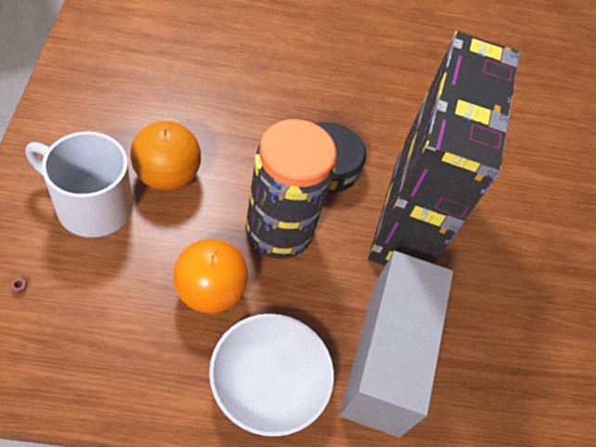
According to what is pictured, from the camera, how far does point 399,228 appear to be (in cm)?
61.1

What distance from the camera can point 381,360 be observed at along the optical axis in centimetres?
53.0

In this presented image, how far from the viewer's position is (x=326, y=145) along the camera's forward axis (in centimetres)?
55.9

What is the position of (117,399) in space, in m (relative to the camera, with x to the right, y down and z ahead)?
(-0.166, 0.162, 0.556)

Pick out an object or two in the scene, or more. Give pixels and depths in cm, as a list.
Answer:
- block [399, 346]: 53.9 cm
- jar [289, 187]: 54.8 cm
- mug [83, 175]: 66.9 cm
- bowl [271, 374]: 58.6 cm

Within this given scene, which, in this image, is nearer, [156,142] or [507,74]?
[507,74]

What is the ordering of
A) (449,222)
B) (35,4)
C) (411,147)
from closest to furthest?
1. (449,222)
2. (411,147)
3. (35,4)

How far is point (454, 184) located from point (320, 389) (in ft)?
0.742

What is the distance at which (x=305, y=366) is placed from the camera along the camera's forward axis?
0.592m

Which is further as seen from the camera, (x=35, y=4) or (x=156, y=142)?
(x=35, y=4)

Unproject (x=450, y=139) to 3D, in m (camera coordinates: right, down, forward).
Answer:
(0.129, -0.071, 0.514)

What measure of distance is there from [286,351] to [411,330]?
5.04 inches

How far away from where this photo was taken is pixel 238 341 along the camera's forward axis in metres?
0.588

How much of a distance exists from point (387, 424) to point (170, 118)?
0.433 metres

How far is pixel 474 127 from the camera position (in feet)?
1.726

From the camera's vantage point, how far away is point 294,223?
1.951ft

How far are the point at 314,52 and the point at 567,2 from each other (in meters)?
0.459

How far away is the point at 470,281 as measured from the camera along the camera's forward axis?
68.1cm
